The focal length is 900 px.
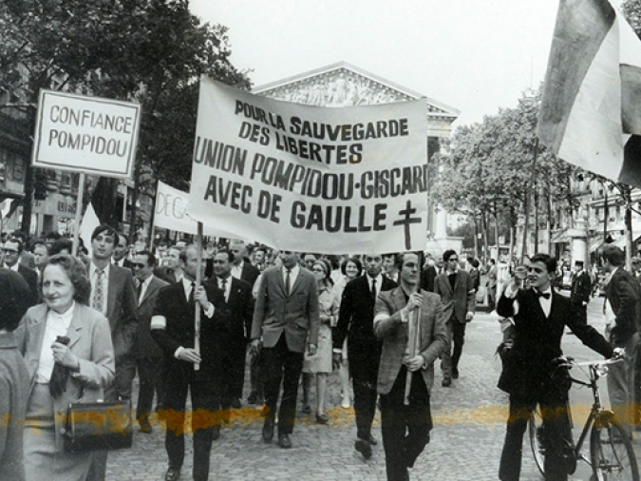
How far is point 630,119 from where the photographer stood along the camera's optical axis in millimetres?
6072

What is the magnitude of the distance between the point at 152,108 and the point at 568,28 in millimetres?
20301

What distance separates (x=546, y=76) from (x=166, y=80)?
19042 millimetres

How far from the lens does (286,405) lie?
8291 mm

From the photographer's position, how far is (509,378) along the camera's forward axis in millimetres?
6442

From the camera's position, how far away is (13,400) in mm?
3638

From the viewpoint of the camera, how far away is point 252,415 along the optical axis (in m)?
9.98

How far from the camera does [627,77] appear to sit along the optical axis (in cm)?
617

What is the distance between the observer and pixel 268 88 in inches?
2292

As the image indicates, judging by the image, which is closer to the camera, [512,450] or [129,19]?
[512,450]

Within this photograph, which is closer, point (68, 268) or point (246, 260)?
point (68, 268)

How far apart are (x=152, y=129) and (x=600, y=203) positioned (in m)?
45.0

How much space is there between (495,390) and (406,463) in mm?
5832

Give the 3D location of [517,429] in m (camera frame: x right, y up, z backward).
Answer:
(1.36, -1.30, -6.28)

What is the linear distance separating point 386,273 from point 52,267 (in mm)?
5430

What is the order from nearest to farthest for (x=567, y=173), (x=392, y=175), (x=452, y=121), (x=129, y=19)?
(x=392, y=175) < (x=129, y=19) < (x=567, y=173) < (x=452, y=121)

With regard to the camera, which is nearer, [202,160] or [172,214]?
[202,160]

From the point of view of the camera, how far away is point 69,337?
4679 millimetres

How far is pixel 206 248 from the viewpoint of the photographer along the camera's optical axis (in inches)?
595

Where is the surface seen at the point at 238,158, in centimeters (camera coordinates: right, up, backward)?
(-56, 56, -612)

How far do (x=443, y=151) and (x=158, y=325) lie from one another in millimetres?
65212

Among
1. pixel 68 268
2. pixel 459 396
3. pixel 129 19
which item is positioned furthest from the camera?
pixel 129 19

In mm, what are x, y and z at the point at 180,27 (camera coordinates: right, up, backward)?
(-3385, 5171, -21769)
